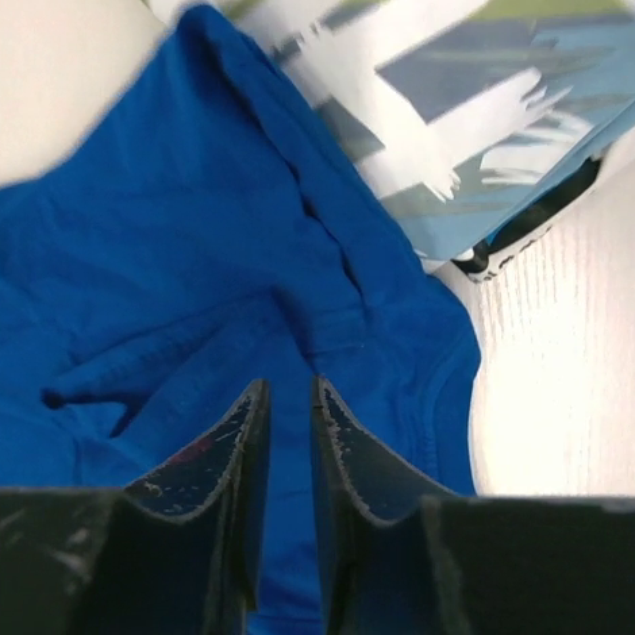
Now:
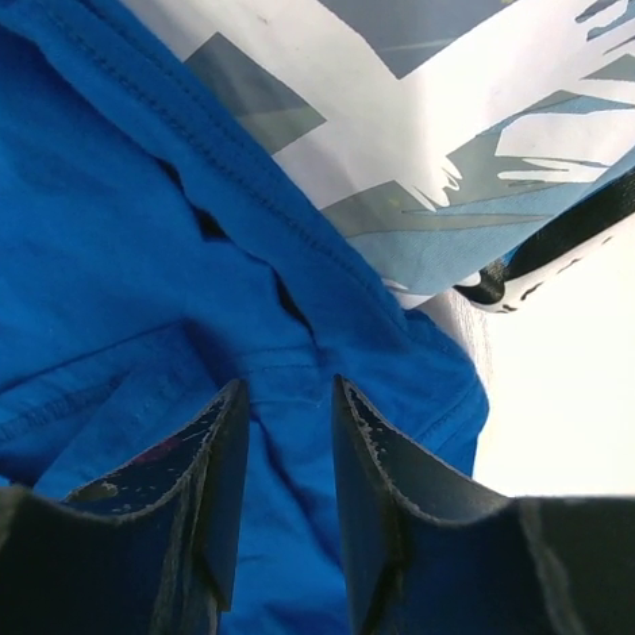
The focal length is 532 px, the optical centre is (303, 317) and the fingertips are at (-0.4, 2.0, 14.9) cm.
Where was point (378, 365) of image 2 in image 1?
[404, 319]
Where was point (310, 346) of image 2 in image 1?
[360, 305]
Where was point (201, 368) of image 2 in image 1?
[281, 321]
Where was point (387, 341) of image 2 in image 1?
[412, 298]
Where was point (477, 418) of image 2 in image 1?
[472, 358]
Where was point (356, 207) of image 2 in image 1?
[399, 198]
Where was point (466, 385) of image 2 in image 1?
[462, 329]
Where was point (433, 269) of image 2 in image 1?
[443, 242]
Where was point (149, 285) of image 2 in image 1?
[252, 261]
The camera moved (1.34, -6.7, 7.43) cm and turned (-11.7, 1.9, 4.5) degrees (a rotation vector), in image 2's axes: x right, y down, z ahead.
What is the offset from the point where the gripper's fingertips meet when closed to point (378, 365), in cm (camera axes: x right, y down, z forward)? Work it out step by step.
Same point in image 1: (404, 319)
Lens distortion: small
Without the rotation = (404, 319) rotated by (11.7, -1.9, -4.5) degrees = (383, 202)
Disparity in y = 202 - 365 = -163 px
Pixels from centre = 202 - 317 = -115 px
Depth = (focal length · move down - pixels from centre · move ahead) / disparity = (532 · (-6.7) - (-115) · 7.43) / (-163) = (-3564.4 - (-854.45)) / (-163) = -2709.95 / (-163) = 16.6 cm
Right of the camera = (x - centre x) · depth / focal length = (378 - 303) · 16.6 / 532 = 2.3 cm
Down from the camera = (y - centre y) · depth / focal length = (365 - 317) · 16.6 / 532 = 1.5 cm
Offset = (right, down, depth) - fingertips = (2.3, 1.5, 16.6) - (-0.4, 2.0, 14.9) = (2.7, -0.5, 1.7) cm
Between the fingers? maybe
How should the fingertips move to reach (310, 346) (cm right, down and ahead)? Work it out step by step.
Same point in image 1: (360, 305)
Lens distortion: small
Without the rotation = (360, 305) rotated by (11.7, -1.9, -4.5) degrees = (338, 191)
Disparity in y = 191 - 346 = -155 px
Pixels from centre = 191 - 317 = -126 px
Depth = (focal length · move down - pixels from centre · move ahead) / disparity = (532 · (-6.7) - (-126) · 7.43) / (-155) = (-3564.4 - (-936.18)) / (-155) = -2628.22 / (-155) = 17.0 cm
Right of the camera = (x - centre x) · depth / focal length = (310 - 303) · 17.0 / 532 = 0.2 cm
Down from the camera = (y - centre y) · depth / focal length = (346 - 317) · 17.0 / 532 = 0.9 cm
Offset = (right, down, depth) - fingertips = (0.2, 0.9, 17.0) - (-0.4, 2.0, 14.9) = (0.6, -1.1, 2.1) cm
Between the fingers? no
